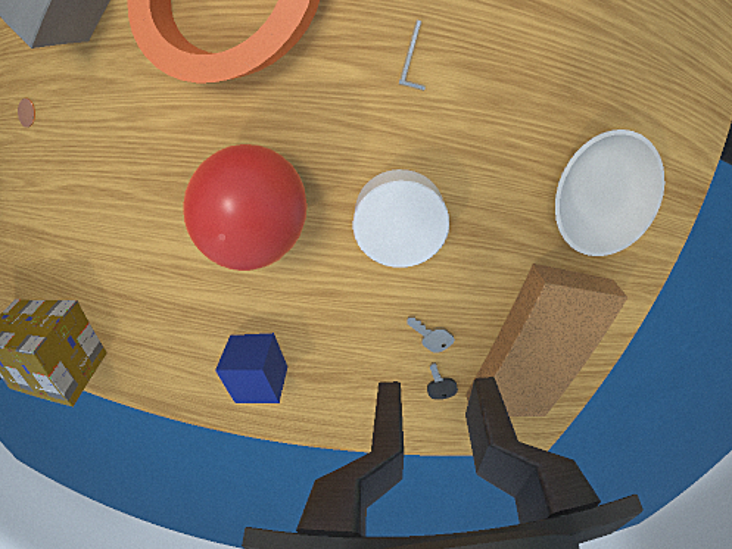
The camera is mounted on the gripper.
nearer item, the box at x=550, y=336 vs the point at x=134, y=97 = point at x=134, y=97
more remote of the hex key at x=410, y=58 and the cylinder at x=401, y=218 = cylinder
the point at x=718, y=66 z-depth (centimetres) = 14
depth at the point at x=704, y=124 (centimetres) = 17
farther from camera (the ball at x=245, y=206 vs the bowl at x=609, y=193) = bowl
